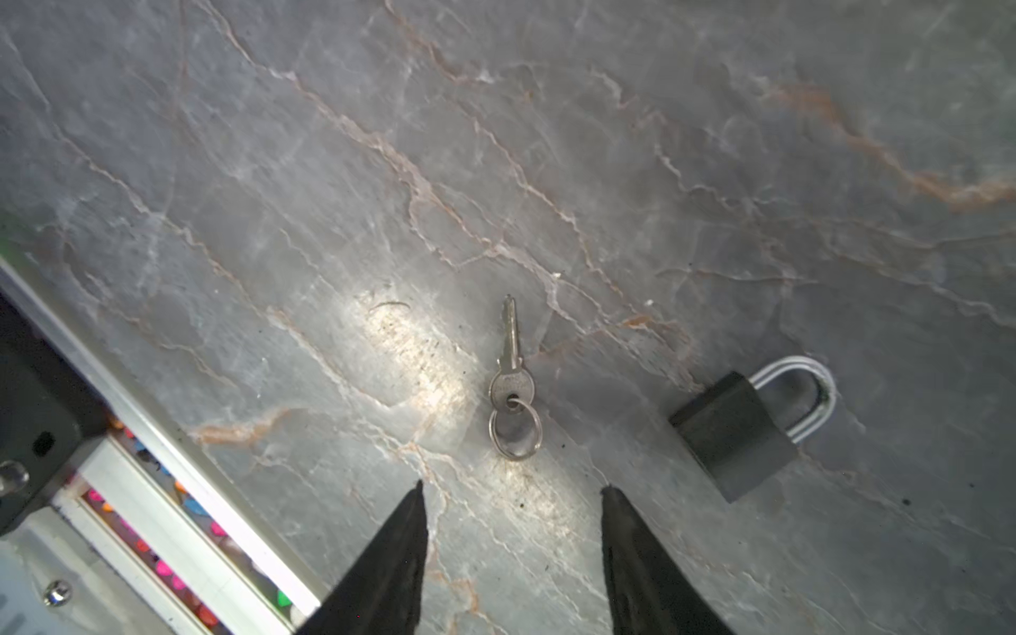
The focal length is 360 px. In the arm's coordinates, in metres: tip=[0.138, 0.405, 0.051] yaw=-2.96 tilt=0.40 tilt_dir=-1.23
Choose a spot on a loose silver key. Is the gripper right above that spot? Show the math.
Loose silver key: pixel (511, 363)
Spot straight below the gripper: (517, 440)
Error right in the picture ≈ -0.002 m
Error up in the picture ≈ 0.028 m
Picture right, in the arm's axes = (cos(yaw), sin(yaw)) = (cos(-2.96), sin(-2.96)) = (-0.984, -0.181)
Picture up, in the arm's axes = (-sin(yaw), cos(yaw)) = (0.181, -0.984)
Move = error right * picture right + error up * picture up = -0.002 * (-0.984, -0.181) + 0.028 * (0.181, -0.984) = (0.007, -0.027) m
Target = tip + move = (0.138, 0.405) + (0.007, -0.027) = (0.145, 0.378) m
Distance to move = sqrt(0.007^2 + (-0.027)^2) = 0.028 m
Lined up (within 0.02 m)? 0.028 >= 0.02, so no
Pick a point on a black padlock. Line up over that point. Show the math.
Black padlock: pixel (731, 434)
Spot straight below the gripper: (517, 440)
Error right in the picture ≈ 0.071 m
Error up in the picture ≈ 0.008 m
Picture right, in the arm's axes = (cos(yaw), sin(yaw)) = (cos(-2.96), sin(-2.96)) = (-0.984, -0.181)
Picture up, in the arm's axes = (-sin(yaw), cos(yaw)) = (0.181, -0.984)
Move = error right * picture right + error up * picture up = 0.071 * (-0.984, -0.181) + 0.008 * (0.181, -0.984) = (-0.068, -0.021) m
Target = tip + move = (0.138, 0.405) + (-0.068, -0.021) = (0.070, 0.384) m
Distance to move = sqrt((-0.068)^2 + (-0.021)^2) = 0.071 m
Lined up already (within 0.02 m)? 0.071 >= 0.02, so no
